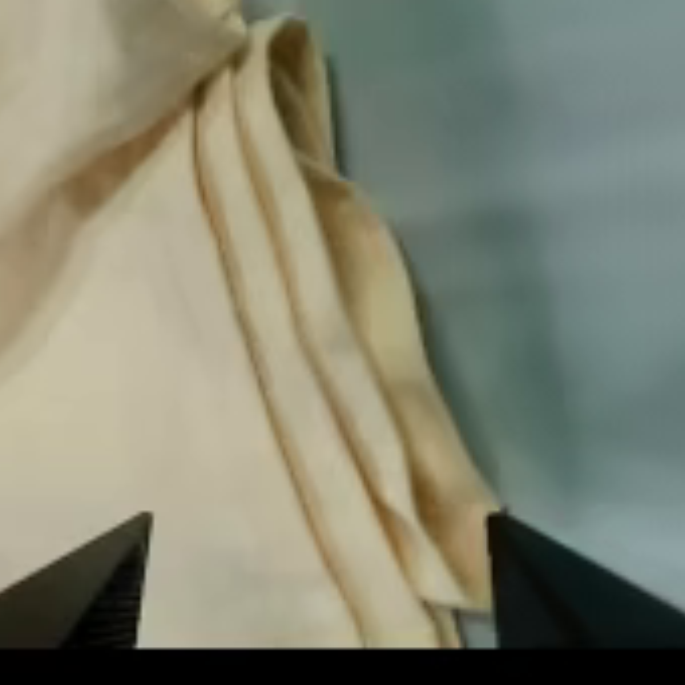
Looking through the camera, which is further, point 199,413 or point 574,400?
point 199,413

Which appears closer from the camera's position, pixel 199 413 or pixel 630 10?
pixel 630 10

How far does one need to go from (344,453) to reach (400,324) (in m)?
0.031

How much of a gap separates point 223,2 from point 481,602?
0.131 m

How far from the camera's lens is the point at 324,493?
0.200 m

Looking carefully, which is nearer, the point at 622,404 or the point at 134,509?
the point at 622,404

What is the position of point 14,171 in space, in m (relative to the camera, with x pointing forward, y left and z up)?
(0.219, 0.079, 0.041)

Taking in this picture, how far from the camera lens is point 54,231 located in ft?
0.745

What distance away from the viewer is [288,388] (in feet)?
0.650

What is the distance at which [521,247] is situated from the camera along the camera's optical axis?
16.3cm

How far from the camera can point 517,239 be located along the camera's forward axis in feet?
0.537

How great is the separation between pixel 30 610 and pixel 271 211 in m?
0.090

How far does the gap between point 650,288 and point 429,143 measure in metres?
0.047

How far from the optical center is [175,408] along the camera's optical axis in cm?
22.4

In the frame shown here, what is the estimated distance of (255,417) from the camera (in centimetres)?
20.8

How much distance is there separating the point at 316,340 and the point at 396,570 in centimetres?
5.2

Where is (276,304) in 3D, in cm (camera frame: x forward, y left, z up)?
(19.4, 1.4, 0.8)

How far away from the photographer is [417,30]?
165 millimetres

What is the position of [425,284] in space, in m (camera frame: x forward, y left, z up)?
(0.180, -0.016, 0.011)

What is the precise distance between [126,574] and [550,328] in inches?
3.58

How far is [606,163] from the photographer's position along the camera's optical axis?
0.495 ft
